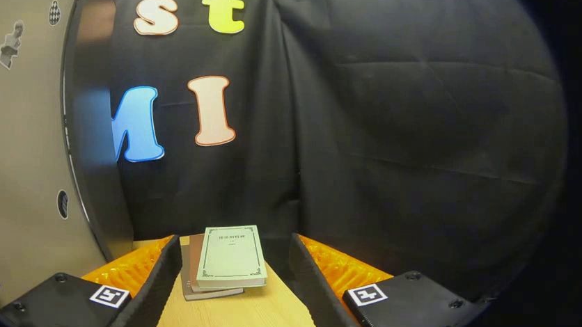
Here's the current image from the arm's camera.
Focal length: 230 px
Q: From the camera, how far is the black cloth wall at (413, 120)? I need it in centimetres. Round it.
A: about 60 centimetres
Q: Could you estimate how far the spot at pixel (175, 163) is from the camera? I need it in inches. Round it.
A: about 27 inches
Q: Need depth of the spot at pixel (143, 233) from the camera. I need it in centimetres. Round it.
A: about 64 centimetres
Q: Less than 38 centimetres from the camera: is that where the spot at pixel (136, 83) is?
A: no
